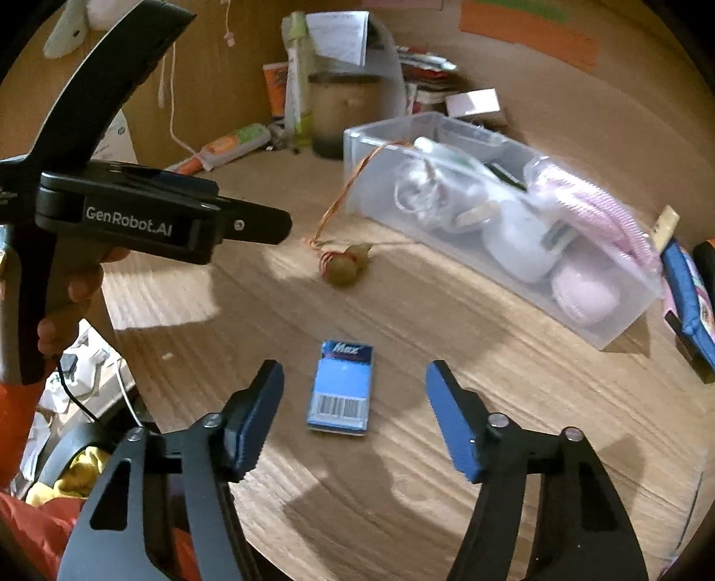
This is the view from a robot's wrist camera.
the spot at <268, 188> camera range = 27.2 cm
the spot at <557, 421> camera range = 11.7 cm
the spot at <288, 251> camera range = 20.4 cm
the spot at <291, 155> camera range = 33.9 cm
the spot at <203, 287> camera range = 17.8 cm
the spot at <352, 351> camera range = 14.1 cm
